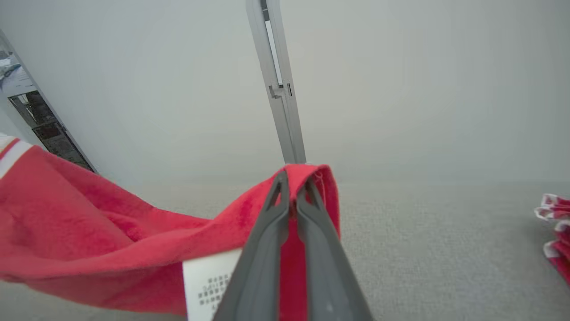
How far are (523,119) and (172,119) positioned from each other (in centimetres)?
102.1

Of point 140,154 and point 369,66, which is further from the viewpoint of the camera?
point 140,154

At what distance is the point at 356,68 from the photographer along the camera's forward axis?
21.62 inches

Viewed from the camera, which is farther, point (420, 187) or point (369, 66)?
point (369, 66)

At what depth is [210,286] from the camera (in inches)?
3.69

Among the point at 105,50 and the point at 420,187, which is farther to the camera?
the point at 105,50

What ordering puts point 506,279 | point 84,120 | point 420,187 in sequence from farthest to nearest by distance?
point 84,120 > point 420,187 > point 506,279

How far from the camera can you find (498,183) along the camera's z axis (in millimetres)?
341

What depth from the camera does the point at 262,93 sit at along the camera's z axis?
2.125 ft

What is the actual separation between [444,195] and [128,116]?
997 millimetres

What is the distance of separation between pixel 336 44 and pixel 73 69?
3.068 feet

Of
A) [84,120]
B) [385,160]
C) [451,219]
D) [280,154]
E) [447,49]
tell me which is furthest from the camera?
[84,120]

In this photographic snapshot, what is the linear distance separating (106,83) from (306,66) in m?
0.72

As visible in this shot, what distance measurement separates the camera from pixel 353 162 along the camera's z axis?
68.9 cm

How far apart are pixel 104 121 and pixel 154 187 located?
57.5 centimetres

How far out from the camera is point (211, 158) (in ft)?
2.73

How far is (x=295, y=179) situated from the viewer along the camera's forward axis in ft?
0.32

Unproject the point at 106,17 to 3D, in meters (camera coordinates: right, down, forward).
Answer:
(-0.538, -0.431, 0.643)

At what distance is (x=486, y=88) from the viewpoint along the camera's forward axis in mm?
499

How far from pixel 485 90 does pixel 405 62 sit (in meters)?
0.20

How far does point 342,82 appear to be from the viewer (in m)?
0.58

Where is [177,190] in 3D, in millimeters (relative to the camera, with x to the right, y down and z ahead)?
(-238, 69, 491)

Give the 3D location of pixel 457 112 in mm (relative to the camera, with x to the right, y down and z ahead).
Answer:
(437, -117, 542)
